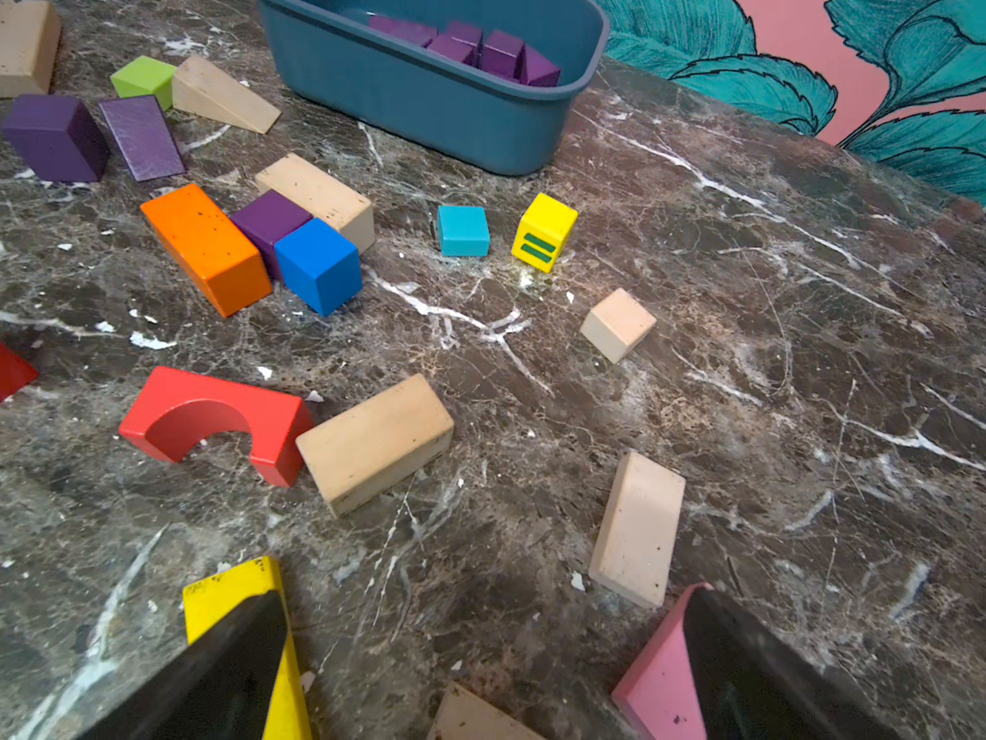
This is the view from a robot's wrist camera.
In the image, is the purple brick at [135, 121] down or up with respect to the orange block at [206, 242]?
up
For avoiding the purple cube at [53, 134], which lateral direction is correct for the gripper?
right
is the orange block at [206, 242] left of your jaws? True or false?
true
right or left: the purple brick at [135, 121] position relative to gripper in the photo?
left
